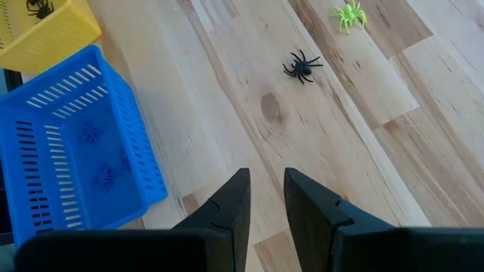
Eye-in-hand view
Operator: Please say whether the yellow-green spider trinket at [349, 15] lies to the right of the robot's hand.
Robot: Yes.
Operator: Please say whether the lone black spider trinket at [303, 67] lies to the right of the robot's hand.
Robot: Yes.
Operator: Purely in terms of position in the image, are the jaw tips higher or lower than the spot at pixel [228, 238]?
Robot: In the image, the jaw tips appear higher than the spot at pixel [228, 238].
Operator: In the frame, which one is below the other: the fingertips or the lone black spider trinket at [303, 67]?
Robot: In the frame, the fingertips are below the lone black spider trinket at [303, 67].
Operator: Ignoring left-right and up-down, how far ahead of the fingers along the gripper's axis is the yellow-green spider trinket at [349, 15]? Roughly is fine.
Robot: The yellow-green spider trinket at [349, 15]: 16 cm.
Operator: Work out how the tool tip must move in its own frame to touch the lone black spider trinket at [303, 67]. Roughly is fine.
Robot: It's 4 cm right, 4 cm up and 14 cm forward.
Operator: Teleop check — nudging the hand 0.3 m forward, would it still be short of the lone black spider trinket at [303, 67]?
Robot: No.
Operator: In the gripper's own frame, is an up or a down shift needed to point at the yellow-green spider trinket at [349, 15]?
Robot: You'd move up.
